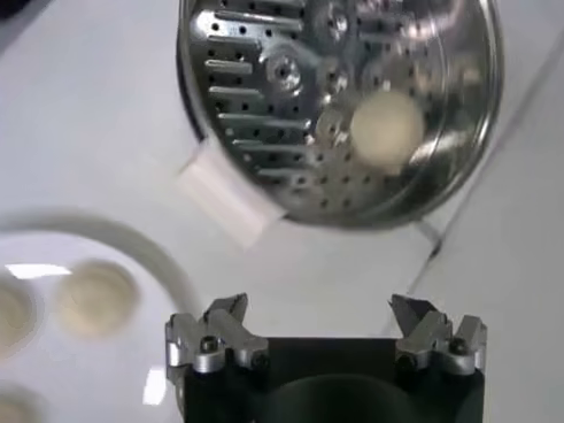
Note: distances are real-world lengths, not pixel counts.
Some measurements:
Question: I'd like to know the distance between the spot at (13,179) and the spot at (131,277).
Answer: Estimated: 16.5 centimetres.

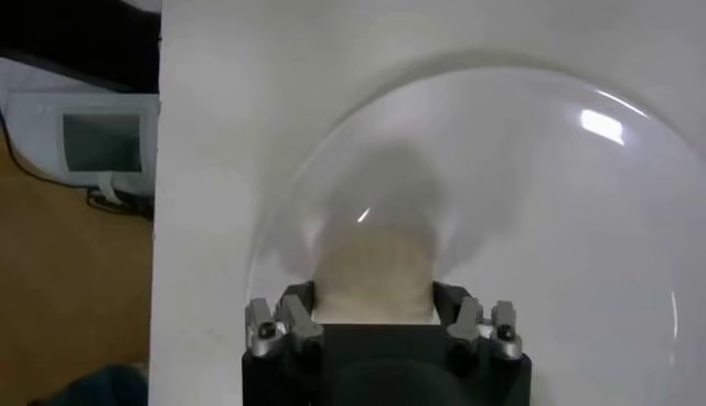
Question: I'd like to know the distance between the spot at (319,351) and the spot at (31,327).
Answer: Estimated: 128.2 centimetres.

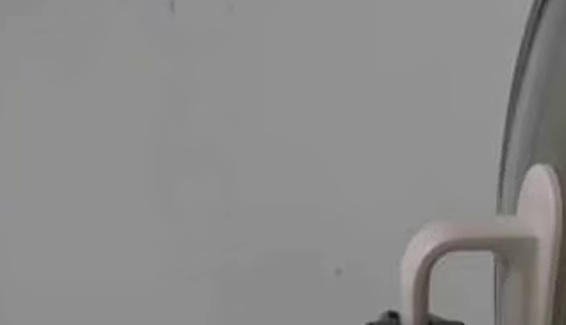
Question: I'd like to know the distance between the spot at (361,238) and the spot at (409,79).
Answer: Estimated: 14.3 centimetres.

